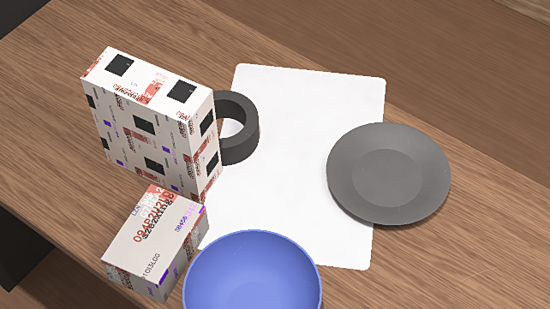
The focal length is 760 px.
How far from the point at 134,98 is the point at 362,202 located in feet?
1.220

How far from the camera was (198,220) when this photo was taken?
106.2cm

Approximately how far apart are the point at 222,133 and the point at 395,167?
281 mm

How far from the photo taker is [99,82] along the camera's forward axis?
1027 mm

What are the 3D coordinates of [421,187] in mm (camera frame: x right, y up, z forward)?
(224, -50, 1155)

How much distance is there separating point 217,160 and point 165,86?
0.166m

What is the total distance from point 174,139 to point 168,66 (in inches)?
12.13

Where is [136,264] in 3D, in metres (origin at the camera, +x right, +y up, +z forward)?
(-0.186, -0.148, 1.017)

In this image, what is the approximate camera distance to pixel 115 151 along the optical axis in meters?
1.156

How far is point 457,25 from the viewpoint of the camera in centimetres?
223.9

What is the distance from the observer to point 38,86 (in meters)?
1.284

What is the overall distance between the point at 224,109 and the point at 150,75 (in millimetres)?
213

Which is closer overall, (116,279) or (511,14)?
(116,279)

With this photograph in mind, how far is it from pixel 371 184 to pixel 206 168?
0.253m

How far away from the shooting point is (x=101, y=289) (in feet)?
5.780

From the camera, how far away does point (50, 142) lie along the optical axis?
121.6 cm

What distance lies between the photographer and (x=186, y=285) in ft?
3.312

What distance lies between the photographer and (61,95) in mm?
1272

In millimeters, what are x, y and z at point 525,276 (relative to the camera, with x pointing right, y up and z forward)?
(357, -173, 1072)
